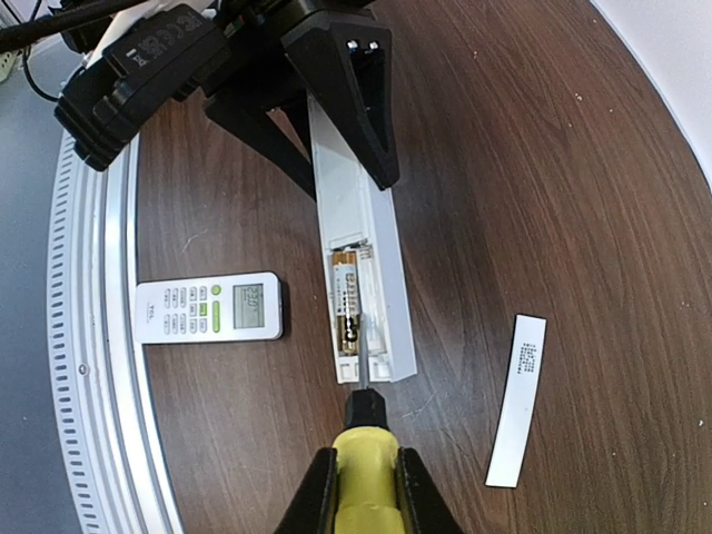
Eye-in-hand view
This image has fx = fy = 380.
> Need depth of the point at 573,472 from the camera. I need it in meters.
About 0.27 m
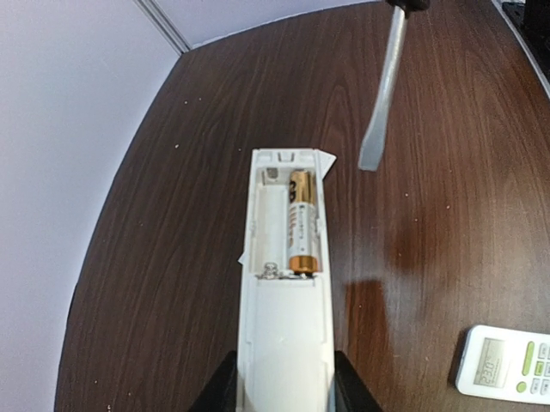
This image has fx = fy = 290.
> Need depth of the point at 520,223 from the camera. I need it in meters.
About 0.20 m
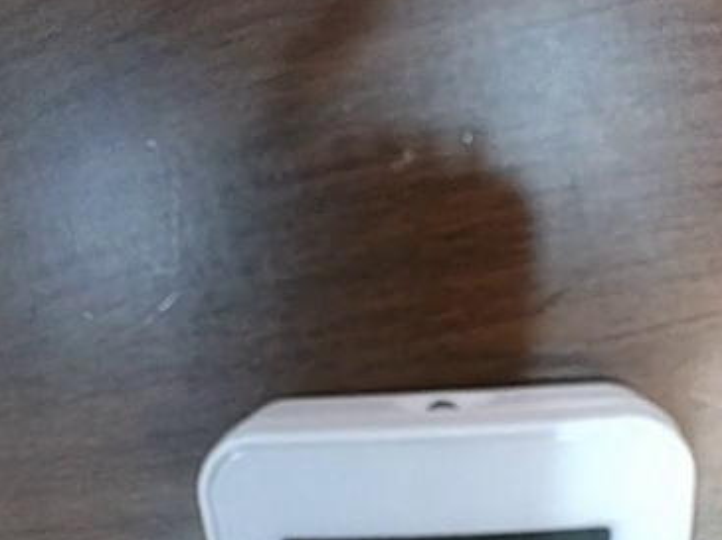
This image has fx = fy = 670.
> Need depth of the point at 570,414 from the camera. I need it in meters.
About 0.06 m
